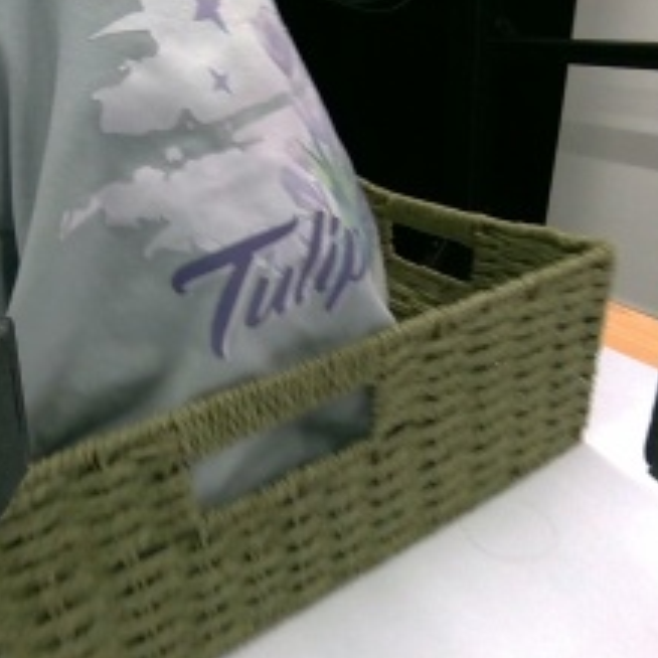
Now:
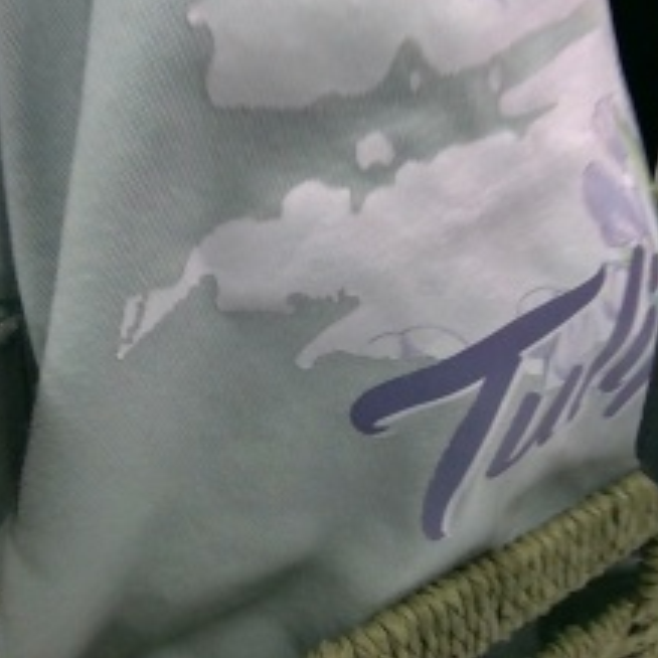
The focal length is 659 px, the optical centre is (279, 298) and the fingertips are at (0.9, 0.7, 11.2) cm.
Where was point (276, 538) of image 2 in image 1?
[137, 357]
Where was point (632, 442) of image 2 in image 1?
[349, 332]
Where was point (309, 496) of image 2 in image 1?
[153, 331]
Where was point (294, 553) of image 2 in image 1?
[148, 366]
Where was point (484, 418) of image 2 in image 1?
[235, 286]
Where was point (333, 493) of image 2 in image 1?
[166, 329]
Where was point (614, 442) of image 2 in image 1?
[339, 329]
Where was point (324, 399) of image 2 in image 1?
[158, 274]
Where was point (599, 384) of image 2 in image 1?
[313, 286]
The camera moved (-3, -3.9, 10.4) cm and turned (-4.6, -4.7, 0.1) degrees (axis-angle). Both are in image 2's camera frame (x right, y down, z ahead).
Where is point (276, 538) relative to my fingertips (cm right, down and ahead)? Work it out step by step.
Same point in image 1: (137, 357)
Lens distortion: small
With the camera's turn undone = (137, 357) rotated by (4.6, 4.7, -0.1) degrees = (193, 304)
Shift in y = 304 - 538 = -234 px
Pixels from centre = 304 - 298 = 6 px
Depth = (focal length * move down - pixels from centre * move ahead) / shift = (659 * (-3.9) - 6 * 10.4) / (-234) = (-2570.1 - 62.4) / (-234) = -2632.5 / (-234) = 11.2 cm
Right of the camera = (x - centre x) * depth / focal length = (276 - 279) * 11.2 / 659 = -0.1 cm
Down from the camera = (y - centre y) * depth / focal length = (538 - 298) * 11.2 / 659 = 4.1 cm
Offset = (right, down, depth) - fingertips = (-0.1, 4.1, 11.2) - (0.9, 0.7, 11.2) = (-1.0, 3.4, 0.0) cm
Would the fingertips close on that exact spot? no
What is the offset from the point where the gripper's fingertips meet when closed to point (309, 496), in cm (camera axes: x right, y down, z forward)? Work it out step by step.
Same point in image 1: (153, 331)
Lens distortion: small
With the camera's turn undone = (153, 331) rotated by (4.6, 4.7, -0.1) degrees = (208, 278)
Shift in y = 278 - 496 = -218 px
Pixels from centre = 278 - 298 = -20 px
Depth = (focal length * move down - pixels from centre * move ahead) / shift = (659 * (-3.9) - (-20) * 10.4) / (-218) = (-2570.1 - (-208)) / (-218) = -2362.1 / (-218) = 10.8 cm
Right of the camera = (x - centre x) * depth / focal length = (309 - 279) * 10.8 / 659 = 0.5 cm
Down from the camera = (y - centre y) * depth / focal length = (496 - 298) * 10.8 / 659 = 3.2 cm
Offset = (right, down, depth) - fingertips = (0.5, 3.2, 10.8) - (0.9, 0.7, 11.2) = (-0.4, 2.5, -0.4) cm
Would the fingertips close on that exact spot? no
